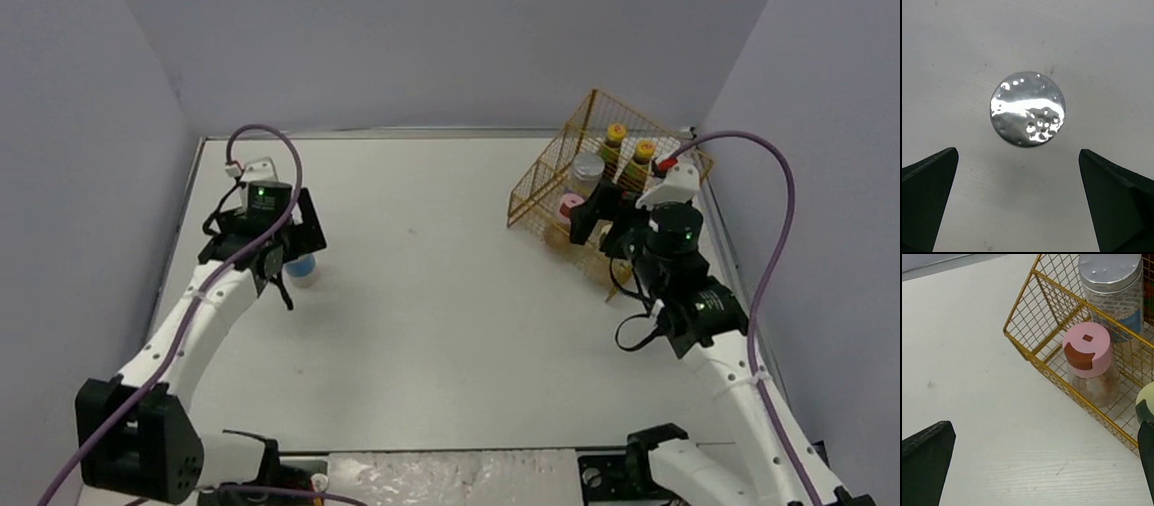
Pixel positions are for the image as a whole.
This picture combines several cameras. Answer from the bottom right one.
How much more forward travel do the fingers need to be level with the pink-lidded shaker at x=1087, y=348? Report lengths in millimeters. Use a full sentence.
The axial distance from the jaws to the pink-lidded shaker at x=1087, y=348 is 134 mm.
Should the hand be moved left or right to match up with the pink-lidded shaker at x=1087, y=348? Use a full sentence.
In the photo, the pink-lidded shaker at x=1087, y=348 is found to the right of the gripper.
